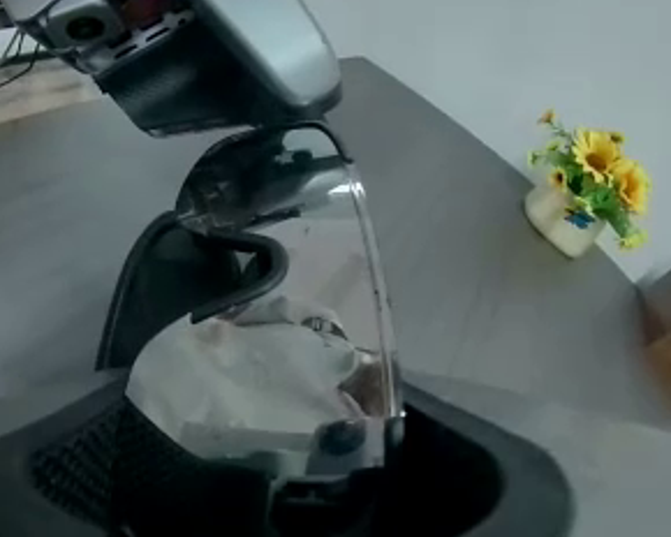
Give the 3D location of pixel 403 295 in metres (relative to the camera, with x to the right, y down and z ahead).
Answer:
(0.059, 0.023, 0.311)

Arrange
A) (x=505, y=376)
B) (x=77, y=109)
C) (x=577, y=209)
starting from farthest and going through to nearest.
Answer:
1. (x=577, y=209)
2. (x=505, y=376)
3. (x=77, y=109)

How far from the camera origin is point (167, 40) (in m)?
0.124

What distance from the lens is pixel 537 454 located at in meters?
0.069

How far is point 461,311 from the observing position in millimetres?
337

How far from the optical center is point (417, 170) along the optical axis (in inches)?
18.13

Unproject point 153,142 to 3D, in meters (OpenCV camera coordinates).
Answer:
(-0.157, -0.107, 0.262)

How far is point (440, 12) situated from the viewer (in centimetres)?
55.8

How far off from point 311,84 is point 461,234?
1.141 feet

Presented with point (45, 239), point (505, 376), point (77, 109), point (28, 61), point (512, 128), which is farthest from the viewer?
point (28, 61)

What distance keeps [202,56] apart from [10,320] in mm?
175

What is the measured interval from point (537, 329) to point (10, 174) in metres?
0.516

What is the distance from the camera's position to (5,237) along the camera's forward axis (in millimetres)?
157

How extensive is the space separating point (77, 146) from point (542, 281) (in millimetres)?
542

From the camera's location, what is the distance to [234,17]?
0.092 meters

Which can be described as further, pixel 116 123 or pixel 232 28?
pixel 116 123

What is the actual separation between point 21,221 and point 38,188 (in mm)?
31

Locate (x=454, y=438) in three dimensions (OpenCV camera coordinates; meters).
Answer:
(0.029, 0.041, 0.084)

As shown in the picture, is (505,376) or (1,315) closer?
(1,315)

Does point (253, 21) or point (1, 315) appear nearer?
point (253, 21)

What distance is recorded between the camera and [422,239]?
14.60 inches

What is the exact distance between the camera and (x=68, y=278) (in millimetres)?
172

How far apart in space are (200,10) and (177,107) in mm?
61
